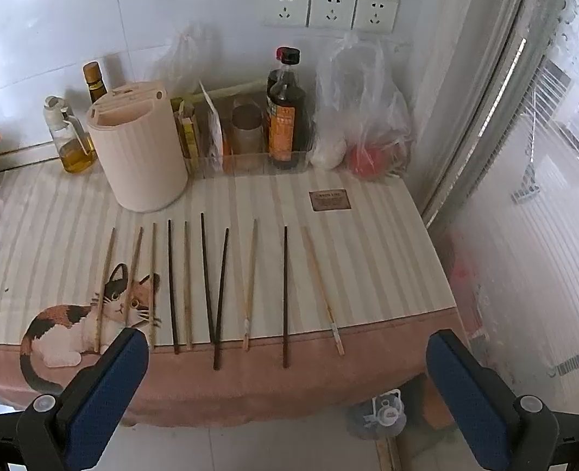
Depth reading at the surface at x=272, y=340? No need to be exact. The depth is 46cm.
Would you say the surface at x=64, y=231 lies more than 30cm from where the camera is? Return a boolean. true
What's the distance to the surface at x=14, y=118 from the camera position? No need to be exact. I'd say 54cm.
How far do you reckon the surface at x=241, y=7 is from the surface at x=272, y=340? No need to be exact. Approximately 55cm.
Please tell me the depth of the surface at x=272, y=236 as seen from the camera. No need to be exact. 56cm, roughly.
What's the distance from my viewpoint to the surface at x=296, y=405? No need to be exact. Roughly 48cm from the viewpoint.
